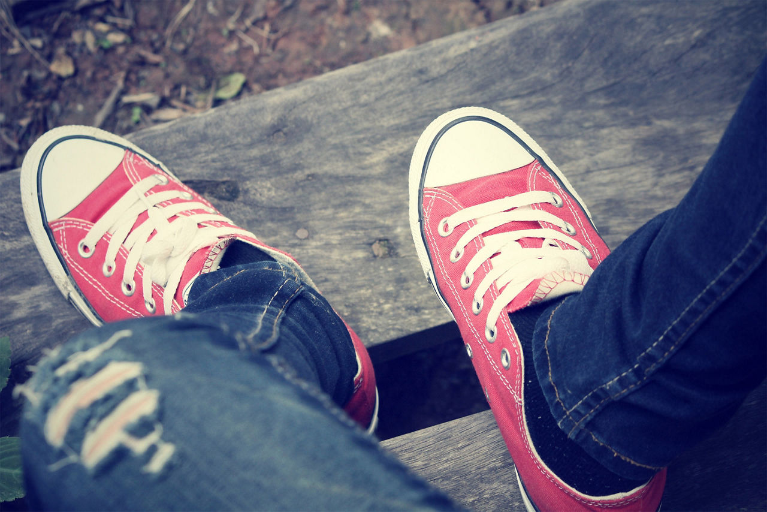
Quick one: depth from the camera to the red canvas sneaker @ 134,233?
Approximately 34.9 cm.
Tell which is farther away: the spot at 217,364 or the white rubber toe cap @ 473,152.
The white rubber toe cap @ 473,152.
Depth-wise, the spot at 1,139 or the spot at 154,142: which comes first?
The spot at 154,142.
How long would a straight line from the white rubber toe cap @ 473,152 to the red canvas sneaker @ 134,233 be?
Approximately 23.2 cm.
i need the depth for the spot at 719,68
Approximately 35.8 cm.
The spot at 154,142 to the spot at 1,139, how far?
Approximately 24.6 cm.
